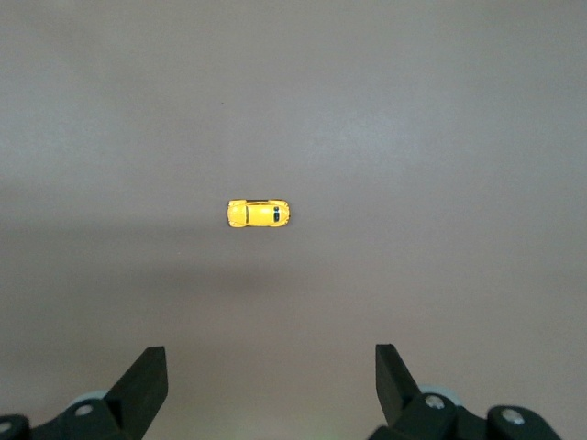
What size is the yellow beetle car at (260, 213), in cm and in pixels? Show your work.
True size: about 10.3 cm
Opposite edges: (227, 213), (289, 213)
Size in pixels = 289 - 227 = 62 px
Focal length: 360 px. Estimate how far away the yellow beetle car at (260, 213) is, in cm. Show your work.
Depth = focal length * true size / size in pixels = 360 * 10.3 / 62 = 59.8 cm
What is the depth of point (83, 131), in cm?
61.6
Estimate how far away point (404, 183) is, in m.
0.619
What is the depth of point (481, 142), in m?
0.606
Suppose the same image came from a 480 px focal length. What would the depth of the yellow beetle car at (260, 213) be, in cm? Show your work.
Depth = focal length * true size / size in pixels = 480 * 10.3 / 62 = 79.7 cm
